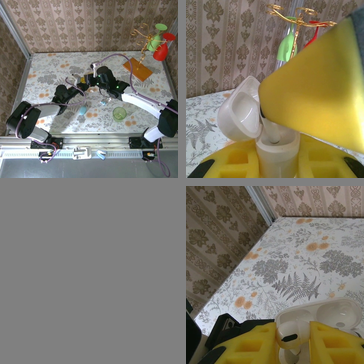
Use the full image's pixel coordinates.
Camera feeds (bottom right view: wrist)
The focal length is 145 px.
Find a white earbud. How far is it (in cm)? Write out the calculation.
Position in the image: (289, 328)
Opposite edges: (290, 349), (295, 320)
Span in the image = √((295 − 290)² + (349 − 320)²) = 29 px
True span ≈ 1.6 cm
Distance from the camera = focal length × true span ÷ span in the image = 145 × 1.6 ÷ 29 = 8.0 cm
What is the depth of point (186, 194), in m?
0.483
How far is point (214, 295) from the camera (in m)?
0.551
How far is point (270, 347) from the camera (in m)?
0.067
